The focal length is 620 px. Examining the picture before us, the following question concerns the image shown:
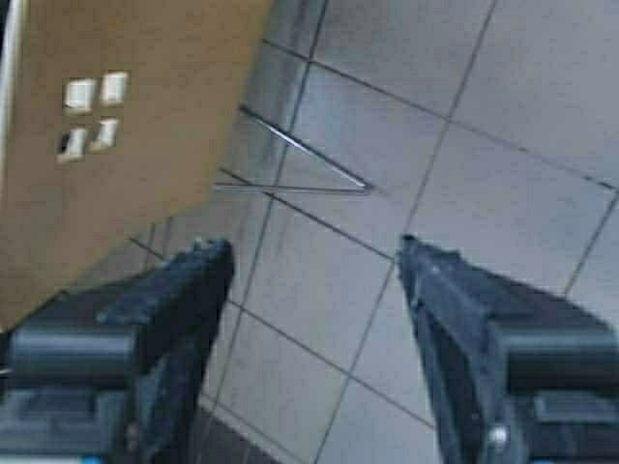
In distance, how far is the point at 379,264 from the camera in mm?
1199

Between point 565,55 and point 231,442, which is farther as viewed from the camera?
point 231,442

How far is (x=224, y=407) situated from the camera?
1.475m

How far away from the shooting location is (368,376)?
4.155 ft

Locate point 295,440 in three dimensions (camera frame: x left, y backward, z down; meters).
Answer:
(0.093, -1.400, 0.507)

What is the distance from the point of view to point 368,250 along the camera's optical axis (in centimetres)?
120.5

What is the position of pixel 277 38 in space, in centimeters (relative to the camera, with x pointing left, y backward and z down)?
(11.3, -117.9, -34.0)

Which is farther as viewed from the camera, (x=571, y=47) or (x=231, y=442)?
(x=231, y=442)

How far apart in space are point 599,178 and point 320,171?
0.508 meters

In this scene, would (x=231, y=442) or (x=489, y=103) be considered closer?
(x=489, y=103)

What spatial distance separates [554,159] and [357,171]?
0.364 m

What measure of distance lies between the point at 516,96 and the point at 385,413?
683 mm

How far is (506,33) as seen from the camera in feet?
3.254

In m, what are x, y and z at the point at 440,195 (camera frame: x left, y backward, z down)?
(-0.185, -1.111, -0.037)

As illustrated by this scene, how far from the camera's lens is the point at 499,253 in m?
1.078

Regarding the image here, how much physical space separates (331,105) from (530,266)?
464 millimetres

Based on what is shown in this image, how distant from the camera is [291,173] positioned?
1239mm

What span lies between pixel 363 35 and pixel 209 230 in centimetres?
54.4

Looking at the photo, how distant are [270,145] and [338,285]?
1.025ft

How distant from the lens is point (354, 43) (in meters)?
1.117

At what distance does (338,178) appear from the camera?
47.53 inches
